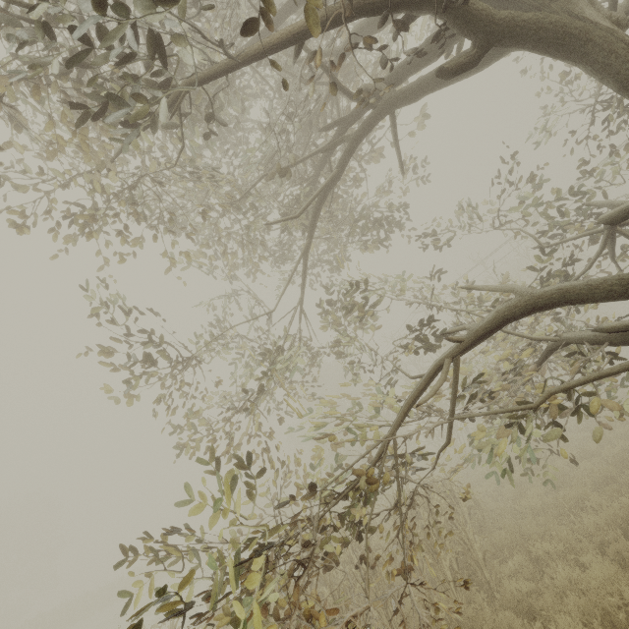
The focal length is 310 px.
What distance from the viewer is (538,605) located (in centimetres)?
521

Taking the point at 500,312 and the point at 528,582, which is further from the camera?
the point at 528,582

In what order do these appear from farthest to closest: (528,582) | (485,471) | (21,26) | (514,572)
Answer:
(485,471) > (514,572) > (528,582) > (21,26)

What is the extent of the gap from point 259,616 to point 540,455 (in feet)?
48.5

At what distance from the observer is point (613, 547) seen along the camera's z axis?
220 inches

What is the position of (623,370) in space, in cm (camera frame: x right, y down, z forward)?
(277, 50, 282)

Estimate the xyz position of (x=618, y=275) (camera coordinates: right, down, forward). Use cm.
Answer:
(250, -32, 258)

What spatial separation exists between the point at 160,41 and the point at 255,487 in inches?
161

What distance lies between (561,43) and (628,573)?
700 centimetres

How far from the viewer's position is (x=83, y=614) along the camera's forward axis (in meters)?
26.6

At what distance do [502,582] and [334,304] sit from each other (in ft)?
20.7

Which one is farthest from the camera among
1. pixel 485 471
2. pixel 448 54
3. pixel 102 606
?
pixel 102 606

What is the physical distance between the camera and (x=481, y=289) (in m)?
3.35

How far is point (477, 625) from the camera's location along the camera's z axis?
16.8ft

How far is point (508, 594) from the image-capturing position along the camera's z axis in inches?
215

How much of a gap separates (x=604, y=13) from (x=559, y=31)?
1480 mm

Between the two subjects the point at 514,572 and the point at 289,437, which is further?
the point at 289,437

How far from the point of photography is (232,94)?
272 inches

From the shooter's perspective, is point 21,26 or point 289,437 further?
point 289,437

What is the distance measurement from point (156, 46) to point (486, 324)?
12.0 feet

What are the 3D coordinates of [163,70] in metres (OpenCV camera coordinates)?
(-1.18, -1.91, 2.46)

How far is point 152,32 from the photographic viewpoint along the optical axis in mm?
2230
